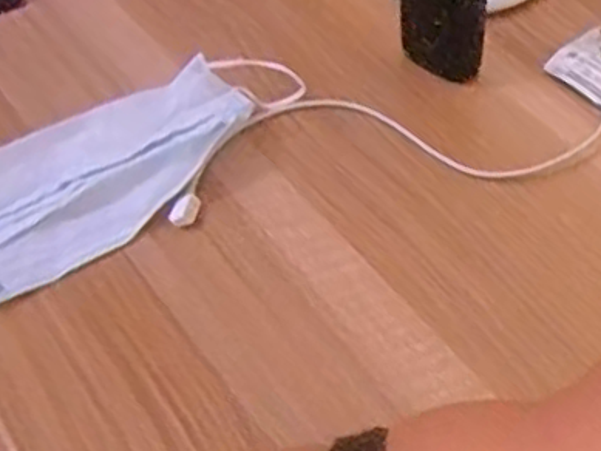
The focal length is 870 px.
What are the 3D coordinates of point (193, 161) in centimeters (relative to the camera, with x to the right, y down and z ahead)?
(-5.6, -3.4, 49.4)

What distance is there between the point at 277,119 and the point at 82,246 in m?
0.129

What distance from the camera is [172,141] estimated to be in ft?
1.658

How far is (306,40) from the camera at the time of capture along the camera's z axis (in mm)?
610

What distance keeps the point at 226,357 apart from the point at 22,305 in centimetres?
10.3

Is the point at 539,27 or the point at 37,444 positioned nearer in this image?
the point at 37,444

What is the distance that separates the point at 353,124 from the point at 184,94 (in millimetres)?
98

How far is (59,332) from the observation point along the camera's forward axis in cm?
43.4

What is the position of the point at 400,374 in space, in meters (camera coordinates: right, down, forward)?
(0.047, 0.070, 0.407)

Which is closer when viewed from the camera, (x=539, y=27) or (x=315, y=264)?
(x=315, y=264)

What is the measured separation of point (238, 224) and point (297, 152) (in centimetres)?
5.8

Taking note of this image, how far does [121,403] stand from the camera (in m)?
0.410

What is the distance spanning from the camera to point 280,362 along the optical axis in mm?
417

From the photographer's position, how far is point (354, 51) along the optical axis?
61.1 centimetres

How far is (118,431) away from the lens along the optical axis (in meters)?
0.401

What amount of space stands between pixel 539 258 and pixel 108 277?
0.717 feet

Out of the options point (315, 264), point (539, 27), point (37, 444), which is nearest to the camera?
point (37, 444)

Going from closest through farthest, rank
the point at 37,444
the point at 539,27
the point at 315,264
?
the point at 37,444, the point at 315,264, the point at 539,27

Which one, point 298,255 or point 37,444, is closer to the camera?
point 37,444

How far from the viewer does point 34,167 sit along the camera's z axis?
495mm

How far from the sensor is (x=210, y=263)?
453 millimetres

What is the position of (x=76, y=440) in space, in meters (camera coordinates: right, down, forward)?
(-0.098, 0.096, 0.400)

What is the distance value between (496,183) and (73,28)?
0.287 metres
